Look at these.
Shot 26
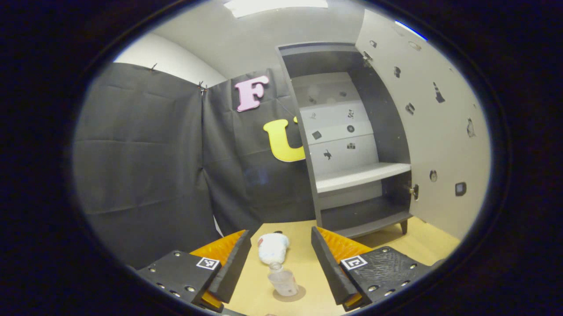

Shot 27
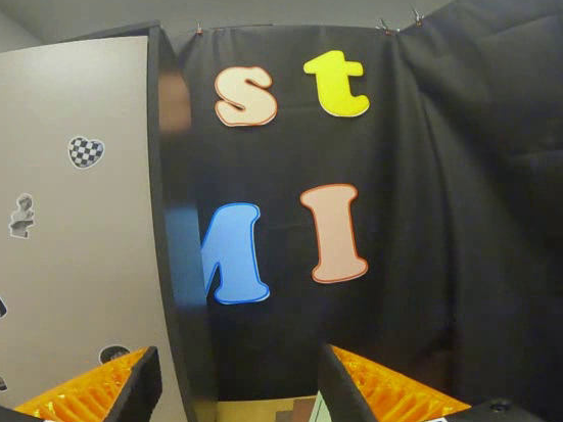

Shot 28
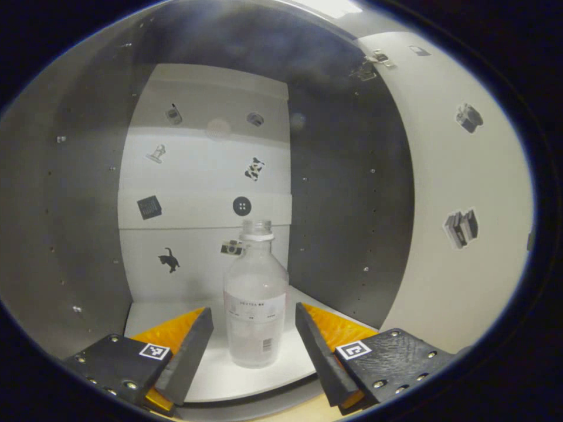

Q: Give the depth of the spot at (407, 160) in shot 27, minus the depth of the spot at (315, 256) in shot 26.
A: 51.4 cm
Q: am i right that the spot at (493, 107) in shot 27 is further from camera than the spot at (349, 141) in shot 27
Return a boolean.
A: false
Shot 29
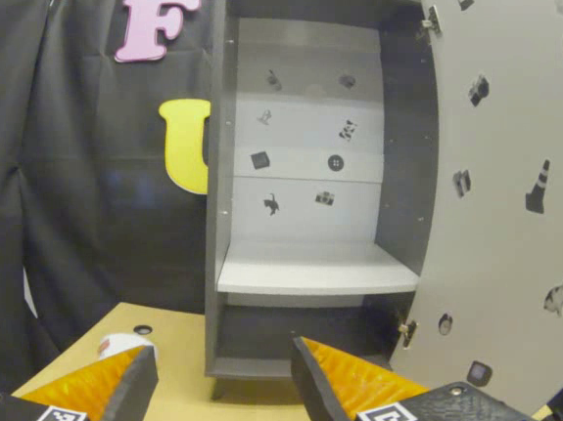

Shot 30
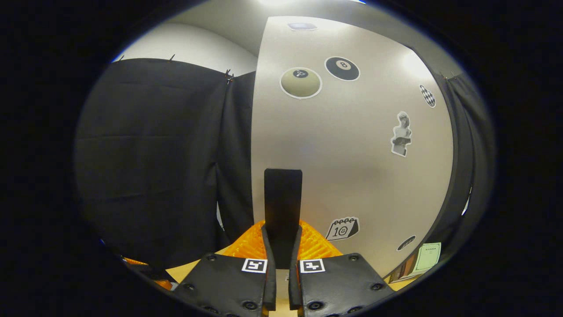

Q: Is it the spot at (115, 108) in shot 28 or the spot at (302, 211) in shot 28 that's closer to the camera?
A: the spot at (115, 108) in shot 28
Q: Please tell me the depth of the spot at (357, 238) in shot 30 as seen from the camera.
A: 13.9 cm
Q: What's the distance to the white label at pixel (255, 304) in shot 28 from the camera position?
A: 13.4 cm
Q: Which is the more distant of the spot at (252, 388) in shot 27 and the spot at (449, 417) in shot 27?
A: the spot at (252, 388) in shot 27
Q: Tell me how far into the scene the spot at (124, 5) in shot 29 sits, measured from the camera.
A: 75.9 cm
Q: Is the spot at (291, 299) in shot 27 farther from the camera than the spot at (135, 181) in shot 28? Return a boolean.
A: true
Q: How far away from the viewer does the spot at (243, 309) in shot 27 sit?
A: 82.0 cm
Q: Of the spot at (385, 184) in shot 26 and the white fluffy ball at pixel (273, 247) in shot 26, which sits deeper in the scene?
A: the spot at (385, 184) in shot 26
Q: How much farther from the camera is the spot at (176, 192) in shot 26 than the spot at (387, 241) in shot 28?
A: 43.9 cm
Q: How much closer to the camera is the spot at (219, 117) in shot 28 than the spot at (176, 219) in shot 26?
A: 26.2 cm
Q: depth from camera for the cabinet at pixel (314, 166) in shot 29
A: 72.6 cm
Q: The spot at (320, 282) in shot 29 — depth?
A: 50.5 cm
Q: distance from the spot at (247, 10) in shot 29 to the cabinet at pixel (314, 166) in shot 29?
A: 44.5 cm
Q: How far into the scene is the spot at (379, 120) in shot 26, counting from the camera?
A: 50.1 cm
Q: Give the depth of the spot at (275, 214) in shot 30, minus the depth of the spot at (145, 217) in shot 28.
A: -15.2 cm
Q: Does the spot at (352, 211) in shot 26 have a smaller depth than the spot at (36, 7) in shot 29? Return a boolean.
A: true
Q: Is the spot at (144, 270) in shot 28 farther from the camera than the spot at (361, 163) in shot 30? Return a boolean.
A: true
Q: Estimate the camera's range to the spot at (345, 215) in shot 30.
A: 14.0 cm
